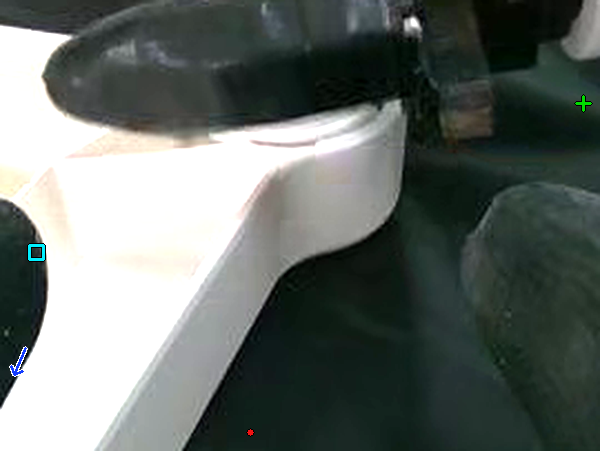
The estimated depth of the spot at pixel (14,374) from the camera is 89 millimetres.
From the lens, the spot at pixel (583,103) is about 244 millimetres away.
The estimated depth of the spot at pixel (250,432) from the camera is 182 millimetres.
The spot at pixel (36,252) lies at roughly 95 millimetres from the camera.
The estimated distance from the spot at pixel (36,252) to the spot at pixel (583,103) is 184 millimetres.
